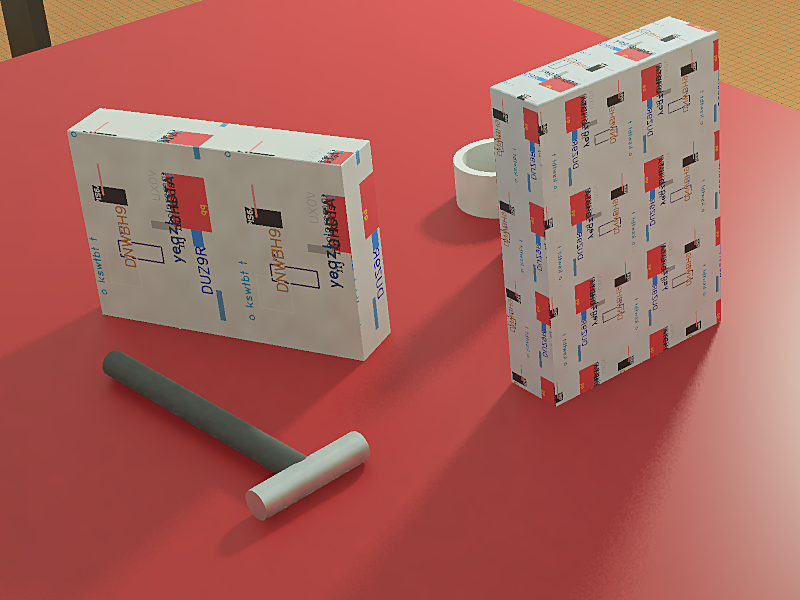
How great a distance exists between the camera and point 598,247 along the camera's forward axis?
153.9 centimetres

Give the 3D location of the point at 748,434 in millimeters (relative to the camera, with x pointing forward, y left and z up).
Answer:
(1513, -285, -110)

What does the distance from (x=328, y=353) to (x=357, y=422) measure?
120mm

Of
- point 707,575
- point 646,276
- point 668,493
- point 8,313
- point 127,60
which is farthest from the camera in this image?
point 127,60

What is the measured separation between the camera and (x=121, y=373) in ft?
5.43

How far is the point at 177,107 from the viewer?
2.24 meters

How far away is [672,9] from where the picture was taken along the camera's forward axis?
4.86 m

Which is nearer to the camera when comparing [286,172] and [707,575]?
[707,575]

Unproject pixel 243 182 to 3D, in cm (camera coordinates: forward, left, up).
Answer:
(163.4, 13.8, 10.4)

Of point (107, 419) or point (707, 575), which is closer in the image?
point (707, 575)

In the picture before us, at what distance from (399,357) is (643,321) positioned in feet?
0.74

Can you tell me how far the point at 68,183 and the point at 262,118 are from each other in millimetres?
251

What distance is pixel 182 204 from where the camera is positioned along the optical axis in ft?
5.51

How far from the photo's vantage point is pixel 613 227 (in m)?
1.54

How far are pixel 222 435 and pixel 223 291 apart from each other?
0.20 meters

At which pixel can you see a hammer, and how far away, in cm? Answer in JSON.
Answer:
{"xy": [245, 439], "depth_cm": 153.6}

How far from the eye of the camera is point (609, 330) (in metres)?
1.58

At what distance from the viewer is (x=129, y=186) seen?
5.571 feet
